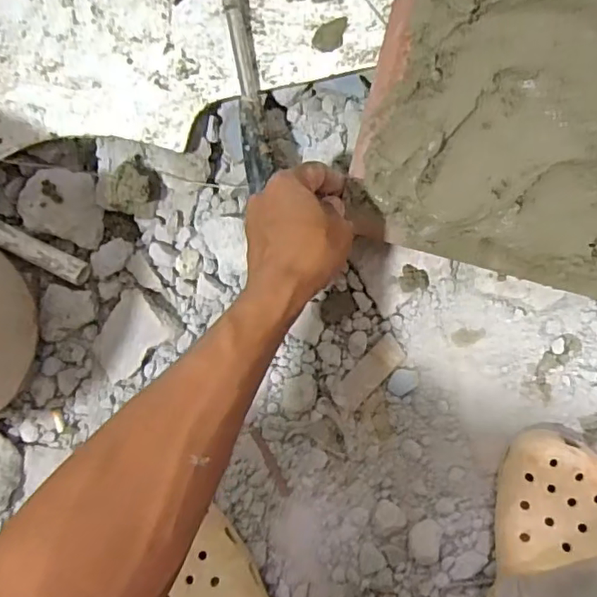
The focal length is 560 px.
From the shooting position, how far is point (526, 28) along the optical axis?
0.406 metres

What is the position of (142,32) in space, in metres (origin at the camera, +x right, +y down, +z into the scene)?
(-0.128, -0.222, 0.487)

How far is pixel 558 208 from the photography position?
0.422m

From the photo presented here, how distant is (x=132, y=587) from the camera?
248 millimetres

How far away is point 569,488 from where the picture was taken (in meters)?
0.443

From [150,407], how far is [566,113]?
0.353m

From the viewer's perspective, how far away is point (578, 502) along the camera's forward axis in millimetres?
442

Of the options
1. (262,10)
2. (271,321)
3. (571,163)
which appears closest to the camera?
(271,321)

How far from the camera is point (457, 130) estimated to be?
43.0 cm

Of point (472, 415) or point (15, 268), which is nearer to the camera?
point (472, 415)

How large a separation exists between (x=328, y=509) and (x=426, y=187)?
1.011 feet

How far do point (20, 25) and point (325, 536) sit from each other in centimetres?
52.7

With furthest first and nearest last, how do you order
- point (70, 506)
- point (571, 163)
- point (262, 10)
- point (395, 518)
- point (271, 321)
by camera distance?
point (395, 518), point (262, 10), point (571, 163), point (271, 321), point (70, 506)

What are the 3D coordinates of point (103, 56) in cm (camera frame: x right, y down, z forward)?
(-16.3, -20.4, 49.6)

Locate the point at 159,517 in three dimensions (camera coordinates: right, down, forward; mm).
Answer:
(-63, 100, 262)

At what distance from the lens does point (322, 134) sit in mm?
504

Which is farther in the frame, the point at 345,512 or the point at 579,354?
the point at 345,512

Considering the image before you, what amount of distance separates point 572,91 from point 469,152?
84 millimetres

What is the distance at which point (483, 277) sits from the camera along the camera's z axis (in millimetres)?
476

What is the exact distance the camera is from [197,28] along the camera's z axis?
0.477 meters

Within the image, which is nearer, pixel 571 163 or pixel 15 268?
pixel 571 163

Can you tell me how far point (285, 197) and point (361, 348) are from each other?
19.0 cm

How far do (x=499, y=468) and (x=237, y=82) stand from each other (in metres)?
0.400
